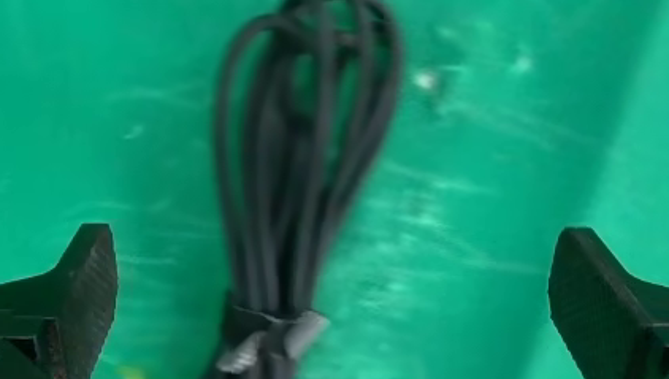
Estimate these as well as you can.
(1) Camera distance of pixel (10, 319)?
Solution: roughly 0.113 m
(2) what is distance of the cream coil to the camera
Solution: not visible
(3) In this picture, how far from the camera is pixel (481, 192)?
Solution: roughly 0.205 m
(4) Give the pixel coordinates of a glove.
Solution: not in view
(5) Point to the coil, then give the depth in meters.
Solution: (298, 179), 0.192 m
